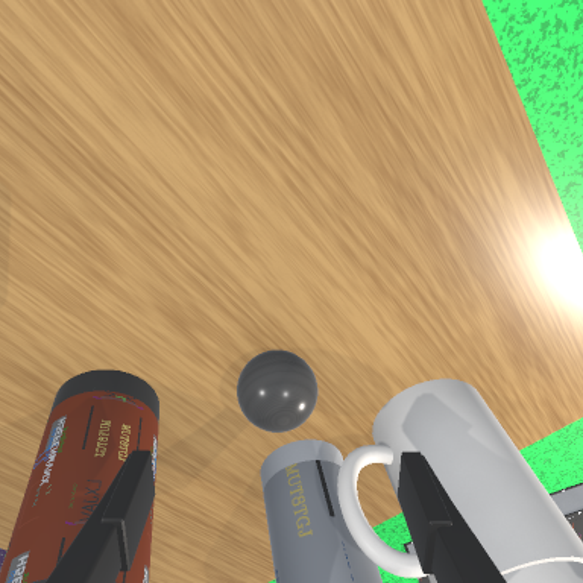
Distance-wise, which is closer to the fingertips: the mug or the ball? -> The ball.
What offset, measured in the gripper's frame, separates the fingertips from the spot at (521, 40)? -> 92 millimetres to the right, 132 millimetres up, 81 millimetres forward.
how far till the fingertips are even with the bottle located at (82, 471) -> 35 millimetres.
How far apart are the fingertips and the spot at (189, 29)? -> 148 millimetres.
Would moving the gripper 200 millimetres in its pointing direction leave it still before the spot at (547, 97)? -> No.
Shift needed to aim at the spot at (547, 97), excluding any forward motion? -> 109 millimetres to the right, 112 millimetres up.
